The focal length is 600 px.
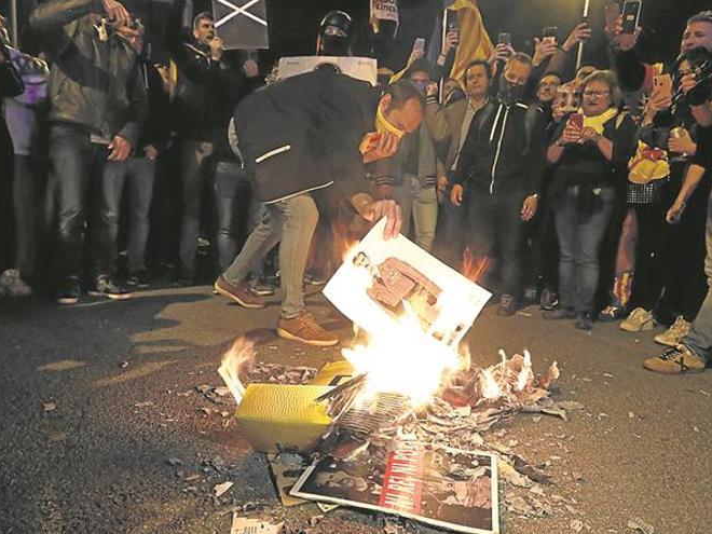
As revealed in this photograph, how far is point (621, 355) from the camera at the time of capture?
12.6 ft

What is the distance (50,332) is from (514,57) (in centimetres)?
402

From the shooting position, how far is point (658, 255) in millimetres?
4625

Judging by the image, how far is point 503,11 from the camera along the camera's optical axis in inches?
214

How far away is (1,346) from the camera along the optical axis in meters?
3.25

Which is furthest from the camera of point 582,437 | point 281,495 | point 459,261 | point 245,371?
point 459,261

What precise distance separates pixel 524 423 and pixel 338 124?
6.63 feet

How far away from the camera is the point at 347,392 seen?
222 cm

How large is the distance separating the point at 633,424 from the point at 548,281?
2.42m

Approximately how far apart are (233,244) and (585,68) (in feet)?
10.5

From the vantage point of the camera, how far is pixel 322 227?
5.58 m

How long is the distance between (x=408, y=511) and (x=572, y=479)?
72 centimetres

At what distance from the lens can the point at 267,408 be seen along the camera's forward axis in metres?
2.10

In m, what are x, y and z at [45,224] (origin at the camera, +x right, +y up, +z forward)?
(-2.31, 0.31, 4.60)

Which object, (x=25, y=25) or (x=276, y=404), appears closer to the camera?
(x=276, y=404)

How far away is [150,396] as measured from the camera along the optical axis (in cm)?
273

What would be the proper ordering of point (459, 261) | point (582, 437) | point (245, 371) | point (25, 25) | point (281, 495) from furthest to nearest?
1. point (459, 261)
2. point (25, 25)
3. point (245, 371)
4. point (582, 437)
5. point (281, 495)

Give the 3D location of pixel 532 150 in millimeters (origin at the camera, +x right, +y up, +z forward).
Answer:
(1400, 924, 4744)

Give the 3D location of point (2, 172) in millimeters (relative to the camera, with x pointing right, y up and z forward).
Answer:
(-2582, 695, 4513)

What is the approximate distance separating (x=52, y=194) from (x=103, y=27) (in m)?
1.26

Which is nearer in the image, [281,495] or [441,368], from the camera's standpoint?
[281,495]

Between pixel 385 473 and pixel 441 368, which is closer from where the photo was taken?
pixel 385 473

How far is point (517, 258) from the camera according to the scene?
489cm
